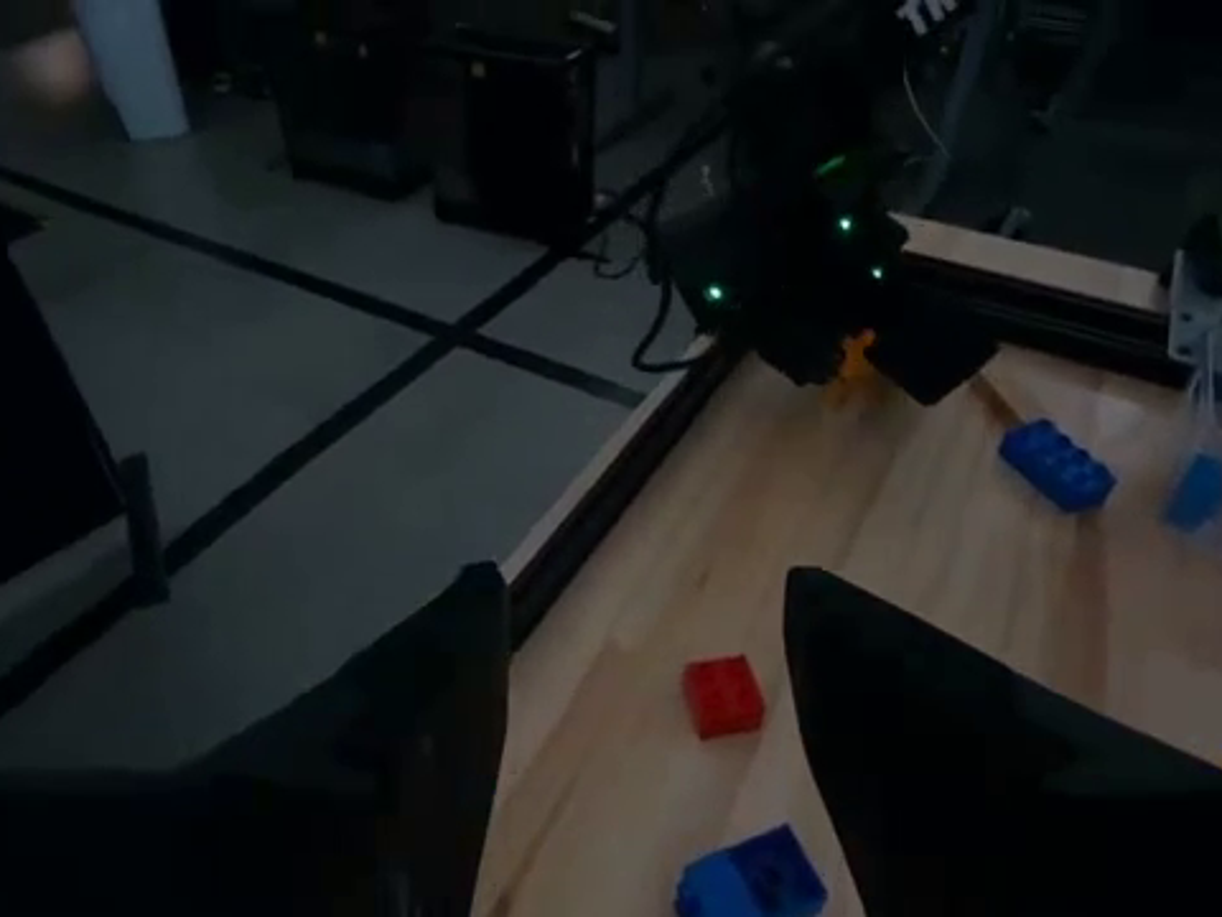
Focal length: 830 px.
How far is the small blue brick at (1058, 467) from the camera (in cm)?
50.2
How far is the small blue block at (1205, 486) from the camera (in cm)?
48.5
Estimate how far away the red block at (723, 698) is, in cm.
39.3
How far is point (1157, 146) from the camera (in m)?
2.777
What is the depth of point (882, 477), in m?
0.539
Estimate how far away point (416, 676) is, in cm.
7.2
